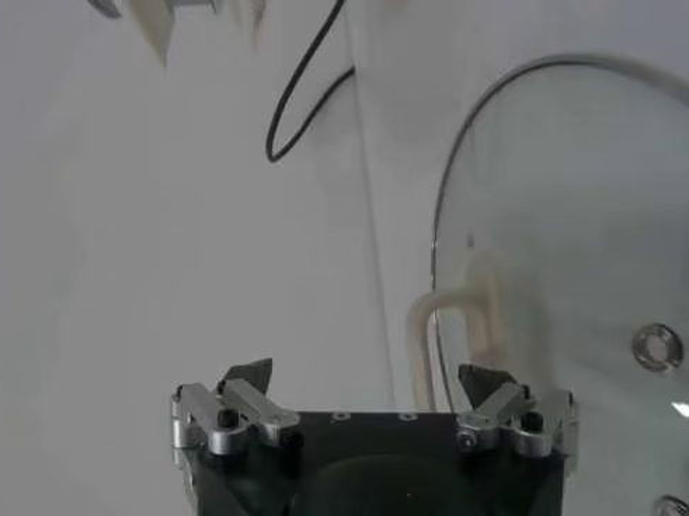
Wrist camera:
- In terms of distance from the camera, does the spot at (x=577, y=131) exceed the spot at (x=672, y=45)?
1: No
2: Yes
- 2
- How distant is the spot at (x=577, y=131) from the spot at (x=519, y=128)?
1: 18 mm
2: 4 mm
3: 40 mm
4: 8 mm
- 3
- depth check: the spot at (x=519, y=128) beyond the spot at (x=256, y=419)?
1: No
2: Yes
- 2
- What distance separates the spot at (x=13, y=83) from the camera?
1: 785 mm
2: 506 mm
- 2
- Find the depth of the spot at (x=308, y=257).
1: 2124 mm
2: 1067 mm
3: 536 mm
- 3
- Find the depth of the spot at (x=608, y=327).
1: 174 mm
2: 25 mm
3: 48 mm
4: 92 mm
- 1
